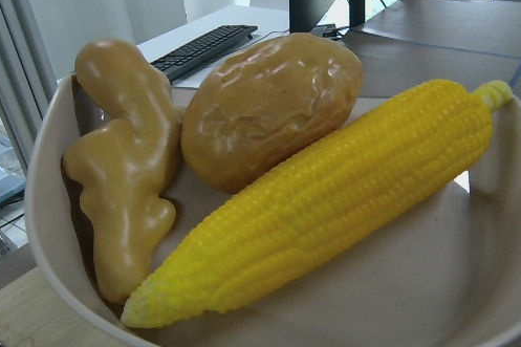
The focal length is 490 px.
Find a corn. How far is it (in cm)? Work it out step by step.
Pixel: (351, 182)
Edges: (126, 324), (505, 84)
Size in the image = sqrt((505 - 126)**2 + (324 - 84)**2) = 449 px
Physical size ~ 17.5 cm
Depth = focal length * physical size / size in the image = 490 * 17.5 / 449 = 19.1 cm
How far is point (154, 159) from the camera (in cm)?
19.1
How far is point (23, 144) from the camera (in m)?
0.54
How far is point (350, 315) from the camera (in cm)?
18.1
